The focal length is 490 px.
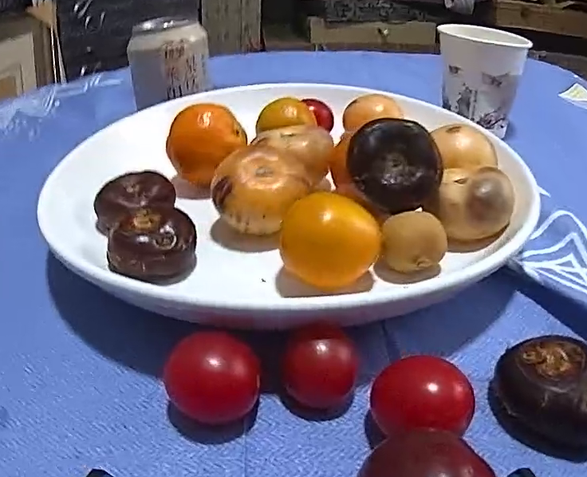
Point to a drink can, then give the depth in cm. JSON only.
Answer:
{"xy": [167, 61], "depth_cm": 35.4}

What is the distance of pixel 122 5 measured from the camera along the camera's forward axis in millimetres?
1177

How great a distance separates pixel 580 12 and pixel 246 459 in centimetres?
147.9

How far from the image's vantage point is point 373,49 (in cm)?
128.8

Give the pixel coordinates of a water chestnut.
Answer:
(553,388)

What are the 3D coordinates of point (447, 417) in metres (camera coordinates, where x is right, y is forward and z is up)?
(0.045, 0.130, -0.050)

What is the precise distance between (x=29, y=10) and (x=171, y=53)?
1.068 metres

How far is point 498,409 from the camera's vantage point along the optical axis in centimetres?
15.6

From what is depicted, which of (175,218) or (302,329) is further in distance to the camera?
(175,218)

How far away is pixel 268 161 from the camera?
22.0 cm

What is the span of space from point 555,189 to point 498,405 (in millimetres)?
193

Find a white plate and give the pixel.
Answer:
(78, 233)

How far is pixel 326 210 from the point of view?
0.603 ft

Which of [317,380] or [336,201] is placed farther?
[336,201]

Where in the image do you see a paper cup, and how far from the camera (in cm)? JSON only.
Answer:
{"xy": [481, 77], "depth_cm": 33.5}

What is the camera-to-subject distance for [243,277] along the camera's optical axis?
0.207 metres

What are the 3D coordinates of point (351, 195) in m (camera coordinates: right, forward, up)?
(0.027, 0.235, 0.021)

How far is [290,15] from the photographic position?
133.8 centimetres

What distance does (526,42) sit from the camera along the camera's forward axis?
33.8 centimetres

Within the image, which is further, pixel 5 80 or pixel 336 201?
pixel 5 80

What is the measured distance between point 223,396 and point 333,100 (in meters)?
0.259
